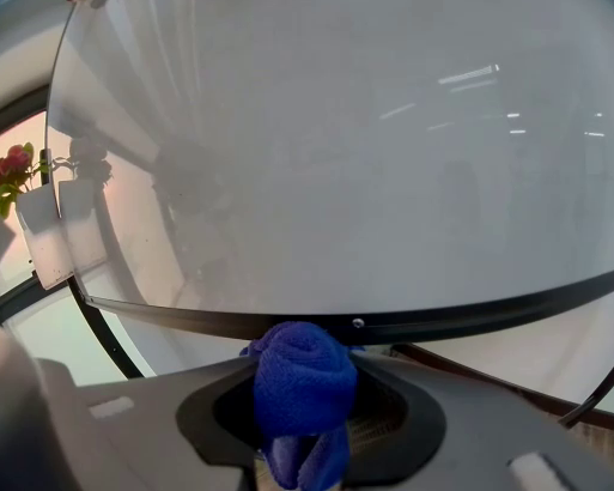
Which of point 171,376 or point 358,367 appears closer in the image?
point 171,376

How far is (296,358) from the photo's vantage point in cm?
7.2

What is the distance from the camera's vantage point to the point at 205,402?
1.76 inches

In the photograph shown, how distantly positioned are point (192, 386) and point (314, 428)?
5.4 centimetres

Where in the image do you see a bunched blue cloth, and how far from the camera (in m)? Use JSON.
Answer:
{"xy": [304, 388], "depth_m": 0.062}

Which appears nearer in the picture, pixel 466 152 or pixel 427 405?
pixel 427 405

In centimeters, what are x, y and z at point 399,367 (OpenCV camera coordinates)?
(4.3, 5.6, 6.8)

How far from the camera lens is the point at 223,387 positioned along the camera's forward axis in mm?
55

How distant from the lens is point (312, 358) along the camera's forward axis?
0.237ft

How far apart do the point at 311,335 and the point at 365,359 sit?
0.031m

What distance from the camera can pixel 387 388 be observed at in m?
0.057

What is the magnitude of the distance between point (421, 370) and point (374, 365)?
2.3 cm

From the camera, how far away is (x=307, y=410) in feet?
0.194

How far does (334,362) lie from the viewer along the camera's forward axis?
7.3cm

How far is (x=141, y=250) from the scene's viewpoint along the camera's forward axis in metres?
0.124

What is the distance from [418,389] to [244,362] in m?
0.078

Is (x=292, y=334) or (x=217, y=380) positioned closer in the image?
(x=217, y=380)

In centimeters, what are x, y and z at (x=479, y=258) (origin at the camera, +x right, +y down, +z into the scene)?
(8.7, 0.5, 7.0)
